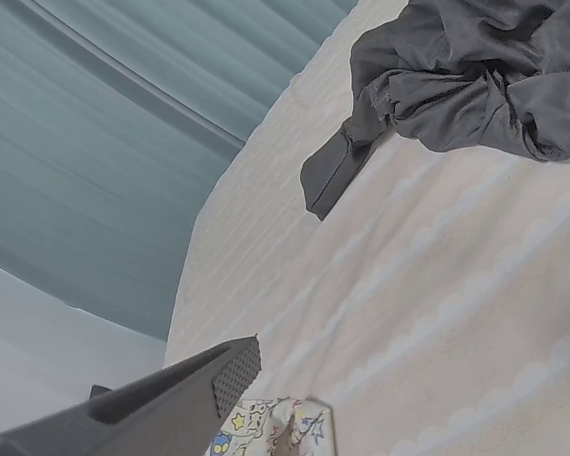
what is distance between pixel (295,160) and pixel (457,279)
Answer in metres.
About 0.528 metres
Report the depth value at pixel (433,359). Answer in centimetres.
About 23.5 centimetres
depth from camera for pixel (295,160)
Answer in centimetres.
About 72.4 centimetres
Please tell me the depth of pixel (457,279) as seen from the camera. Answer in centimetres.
About 24.2 centimetres
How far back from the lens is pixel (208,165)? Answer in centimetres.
About 175.6 centimetres
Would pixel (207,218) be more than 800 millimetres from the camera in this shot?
Yes
